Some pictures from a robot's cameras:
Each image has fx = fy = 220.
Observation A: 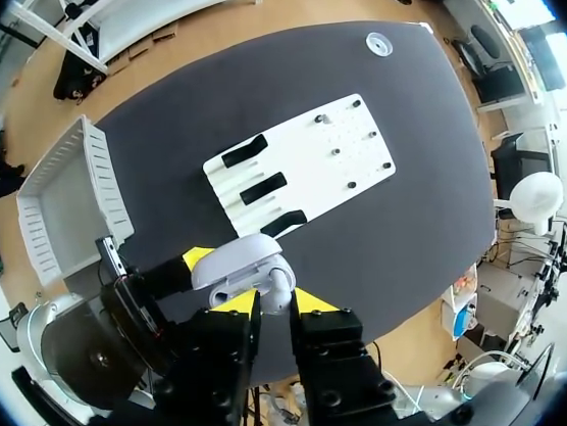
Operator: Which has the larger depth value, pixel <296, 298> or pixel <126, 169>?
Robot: pixel <126, 169>
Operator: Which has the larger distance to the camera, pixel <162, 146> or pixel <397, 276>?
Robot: pixel <397, 276>
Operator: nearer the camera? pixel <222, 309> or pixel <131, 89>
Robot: pixel <222, 309>
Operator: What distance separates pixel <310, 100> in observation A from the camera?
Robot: around 33cm
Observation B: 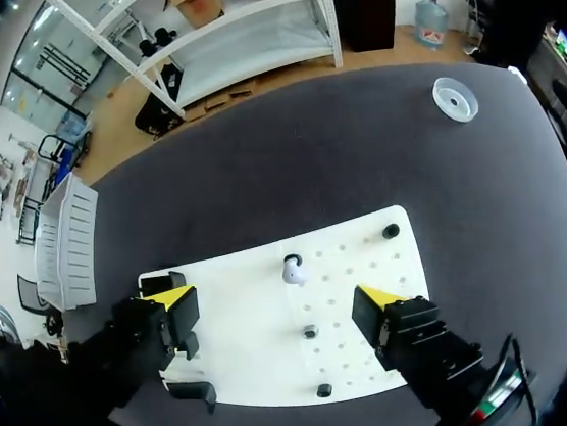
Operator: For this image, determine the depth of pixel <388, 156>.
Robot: around 18cm
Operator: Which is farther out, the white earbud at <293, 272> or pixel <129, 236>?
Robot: pixel <129, 236>
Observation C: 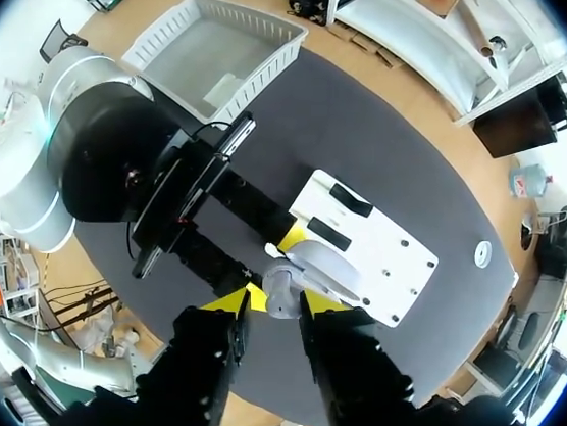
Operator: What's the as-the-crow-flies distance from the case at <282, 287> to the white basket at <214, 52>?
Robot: around 47cm
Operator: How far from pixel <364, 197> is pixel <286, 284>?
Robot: around 27cm
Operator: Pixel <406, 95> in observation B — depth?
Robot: around 19cm
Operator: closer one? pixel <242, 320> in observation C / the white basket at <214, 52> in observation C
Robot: pixel <242, 320> in observation C
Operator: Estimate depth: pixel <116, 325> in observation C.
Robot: around 113cm
